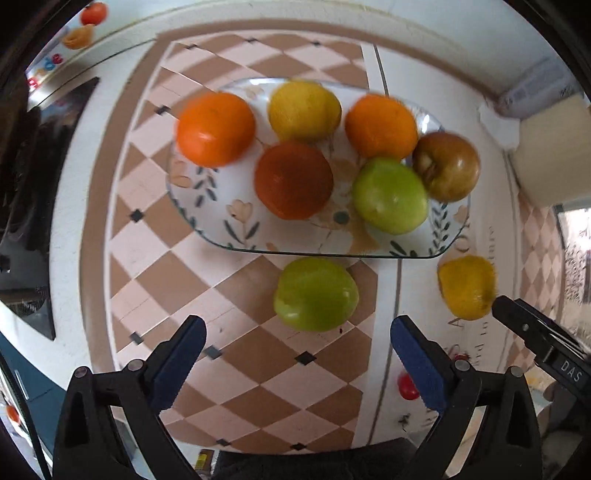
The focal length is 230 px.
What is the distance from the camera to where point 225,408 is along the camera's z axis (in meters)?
0.177

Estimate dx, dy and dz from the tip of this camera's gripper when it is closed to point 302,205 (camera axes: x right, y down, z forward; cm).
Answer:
(0.3, -6.4, 1.1)

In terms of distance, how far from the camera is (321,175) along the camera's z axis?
0.135m

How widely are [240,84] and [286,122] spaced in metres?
0.079

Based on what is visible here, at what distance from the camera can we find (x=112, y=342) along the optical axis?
0.168 m

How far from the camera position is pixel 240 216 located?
0.174m

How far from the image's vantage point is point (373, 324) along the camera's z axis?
192 mm

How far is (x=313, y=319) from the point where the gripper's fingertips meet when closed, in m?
0.017

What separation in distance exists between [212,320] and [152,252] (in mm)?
84

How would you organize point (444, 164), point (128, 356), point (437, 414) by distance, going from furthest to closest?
point (437, 414), point (128, 356), point (444, 164)

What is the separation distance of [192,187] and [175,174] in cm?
1.8

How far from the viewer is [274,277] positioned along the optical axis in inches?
7.33

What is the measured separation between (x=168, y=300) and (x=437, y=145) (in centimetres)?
26.4

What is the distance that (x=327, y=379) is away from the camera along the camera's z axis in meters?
0.187

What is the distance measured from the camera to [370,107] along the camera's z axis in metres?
0.144

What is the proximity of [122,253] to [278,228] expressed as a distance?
157mm

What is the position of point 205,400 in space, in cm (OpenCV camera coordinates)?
(-9.1, 14.9, 17.5)

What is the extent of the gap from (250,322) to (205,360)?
0.194 feet

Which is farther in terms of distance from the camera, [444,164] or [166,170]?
[166,170]

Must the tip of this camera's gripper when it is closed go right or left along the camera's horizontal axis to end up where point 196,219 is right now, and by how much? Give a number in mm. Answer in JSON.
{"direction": "left", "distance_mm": 75}

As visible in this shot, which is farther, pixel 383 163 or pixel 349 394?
pixel 349 394

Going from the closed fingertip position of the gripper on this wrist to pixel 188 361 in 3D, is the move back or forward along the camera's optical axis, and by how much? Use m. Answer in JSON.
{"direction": "back", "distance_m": 0.046}

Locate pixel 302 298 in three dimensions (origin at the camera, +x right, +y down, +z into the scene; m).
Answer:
(0.003, 0.030, 0.139)

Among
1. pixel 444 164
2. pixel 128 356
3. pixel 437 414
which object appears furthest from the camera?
pixel 437 414

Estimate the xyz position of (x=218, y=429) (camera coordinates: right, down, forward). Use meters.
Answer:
(-0.084, 0.190, 0.174)

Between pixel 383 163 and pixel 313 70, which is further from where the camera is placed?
pixel 313 70

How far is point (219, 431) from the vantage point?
0.174 m
